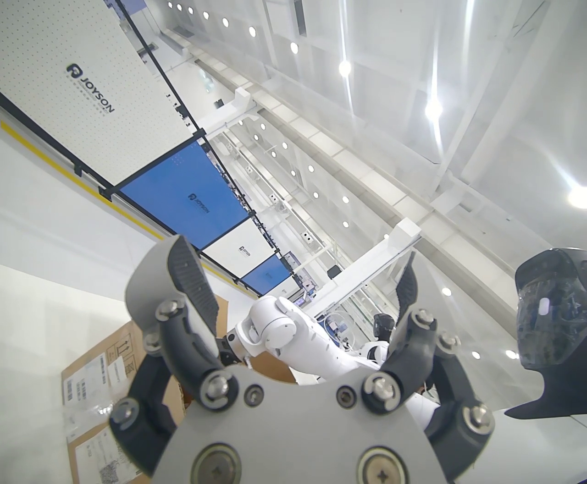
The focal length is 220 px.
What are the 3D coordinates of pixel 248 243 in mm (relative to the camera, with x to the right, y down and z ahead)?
(-843, 24, 3627)

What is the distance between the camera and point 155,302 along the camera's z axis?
0.080 meters

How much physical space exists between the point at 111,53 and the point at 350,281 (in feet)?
17.859

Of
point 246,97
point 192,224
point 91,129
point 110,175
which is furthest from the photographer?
point 246,97

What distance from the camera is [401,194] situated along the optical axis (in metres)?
5.470

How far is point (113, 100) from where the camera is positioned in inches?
63.71

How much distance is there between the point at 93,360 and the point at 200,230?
2.835 m

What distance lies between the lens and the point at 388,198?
17.950 feet

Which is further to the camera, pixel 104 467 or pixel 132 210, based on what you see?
pixel 132 210

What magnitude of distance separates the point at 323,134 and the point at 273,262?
453.5 centimetres

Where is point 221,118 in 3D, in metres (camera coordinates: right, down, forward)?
(-2.609, -4.162, 7.184)

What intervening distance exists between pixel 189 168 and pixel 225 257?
5.343 feet

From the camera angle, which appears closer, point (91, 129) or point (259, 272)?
point (91, 129)

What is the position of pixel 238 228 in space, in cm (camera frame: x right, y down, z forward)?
(-90.7, -21.3, 327.4)

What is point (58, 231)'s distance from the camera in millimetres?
1272

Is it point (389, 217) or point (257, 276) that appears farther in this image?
point (389, 217)

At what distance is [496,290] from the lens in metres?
4.159

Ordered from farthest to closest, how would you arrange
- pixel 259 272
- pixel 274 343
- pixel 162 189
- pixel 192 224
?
pixel 259 272 > pixel 192 224 > pixel 162 189 > pixel 274 343

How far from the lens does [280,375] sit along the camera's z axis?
1.853 ft

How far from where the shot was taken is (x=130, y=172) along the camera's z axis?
2.042 meters

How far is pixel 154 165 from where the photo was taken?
2119 millimetres

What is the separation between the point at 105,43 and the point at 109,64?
5.18 inches

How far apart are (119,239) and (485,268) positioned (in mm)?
6027
